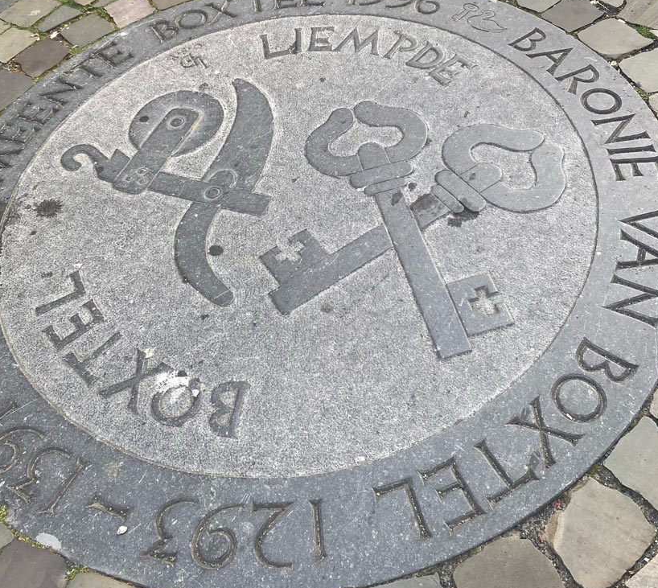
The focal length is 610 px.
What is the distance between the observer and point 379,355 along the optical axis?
7.20 feet

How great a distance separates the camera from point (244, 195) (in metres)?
2.62

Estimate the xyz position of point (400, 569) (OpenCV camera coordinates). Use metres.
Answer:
(0.21, 0.81, 1.84)

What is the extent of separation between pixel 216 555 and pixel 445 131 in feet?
6.31

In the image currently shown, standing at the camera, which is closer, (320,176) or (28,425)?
(28,425)

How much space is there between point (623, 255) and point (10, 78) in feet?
10.3

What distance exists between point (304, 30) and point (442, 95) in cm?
90

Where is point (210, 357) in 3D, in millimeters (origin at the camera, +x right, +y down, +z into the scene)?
(-433, 231, 2243)

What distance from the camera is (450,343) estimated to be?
218cm

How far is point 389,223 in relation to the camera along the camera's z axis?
2.47 m

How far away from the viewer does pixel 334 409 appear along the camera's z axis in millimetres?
2105

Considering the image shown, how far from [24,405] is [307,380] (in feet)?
3.36

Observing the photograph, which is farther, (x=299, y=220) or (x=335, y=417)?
(x=299, y=220)

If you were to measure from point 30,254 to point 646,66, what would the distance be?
2.90m

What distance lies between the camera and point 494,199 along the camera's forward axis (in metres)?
2.50

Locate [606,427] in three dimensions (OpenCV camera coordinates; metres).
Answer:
(0.89, 0.43, 2.00)

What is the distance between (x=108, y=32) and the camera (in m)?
3.41

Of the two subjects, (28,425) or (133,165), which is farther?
(133,165)

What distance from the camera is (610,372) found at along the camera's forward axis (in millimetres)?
2091

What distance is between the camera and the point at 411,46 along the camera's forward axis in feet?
10.0

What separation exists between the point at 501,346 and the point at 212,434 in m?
1.05
